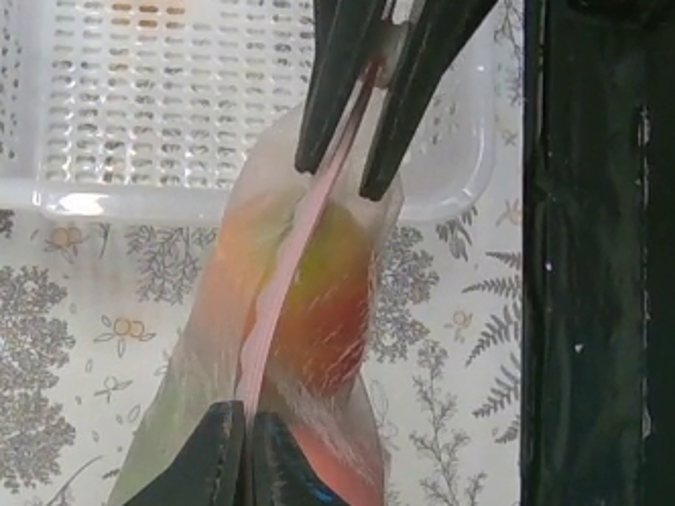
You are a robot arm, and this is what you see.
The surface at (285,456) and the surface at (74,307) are 0.341m apart.
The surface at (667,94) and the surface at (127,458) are 0.406m apart.
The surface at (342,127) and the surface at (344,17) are 0.024m apart.
